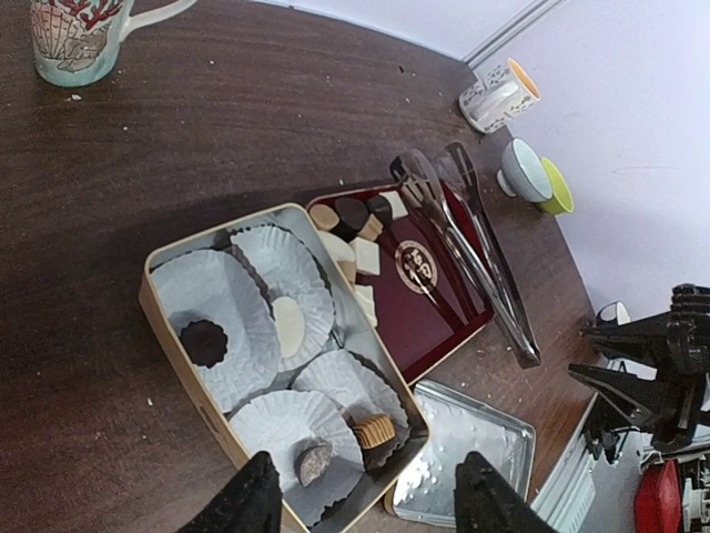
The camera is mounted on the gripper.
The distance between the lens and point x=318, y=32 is 42.3 centimetres.
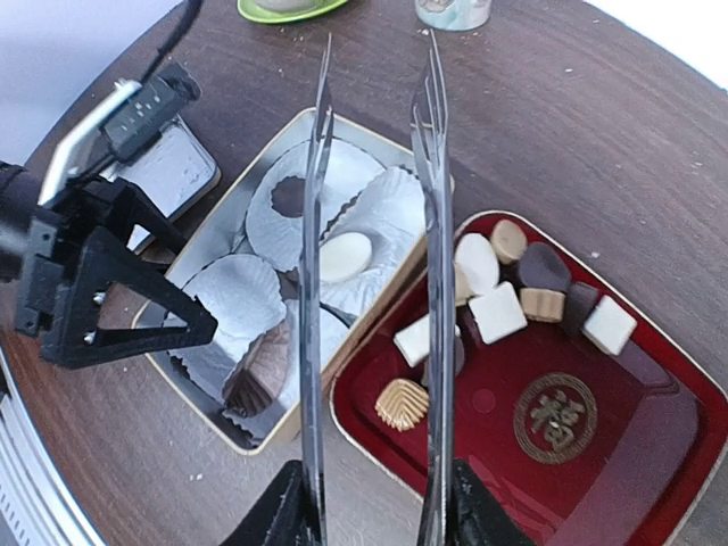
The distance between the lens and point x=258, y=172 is 24.0 centimetres.
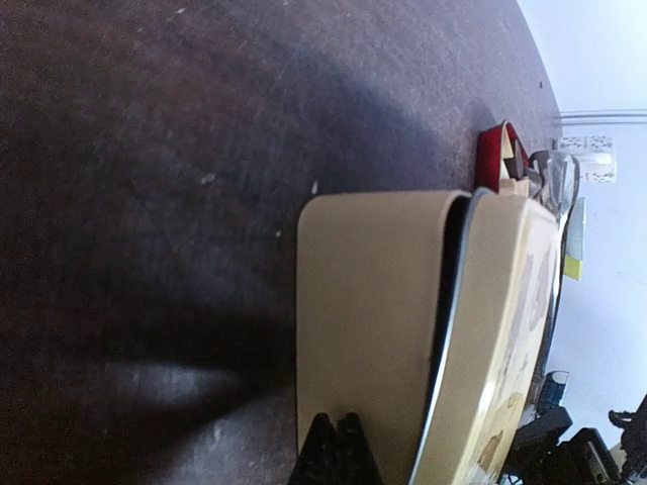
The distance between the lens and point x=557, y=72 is 52.8 centimetres.
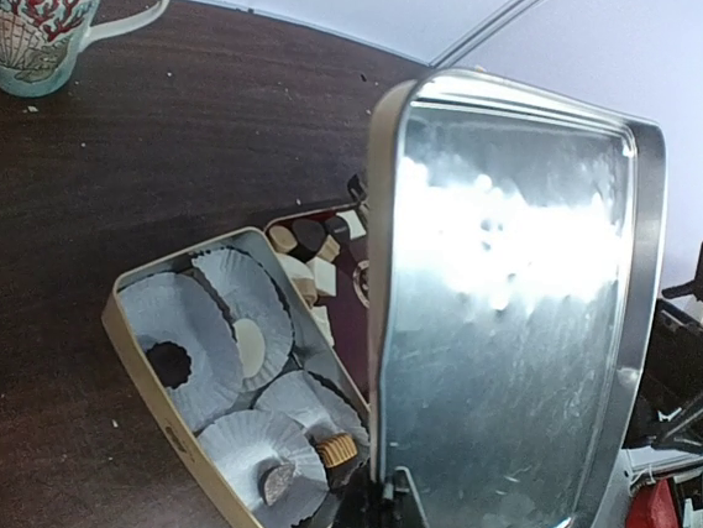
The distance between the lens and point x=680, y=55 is 52.1 centimetres.
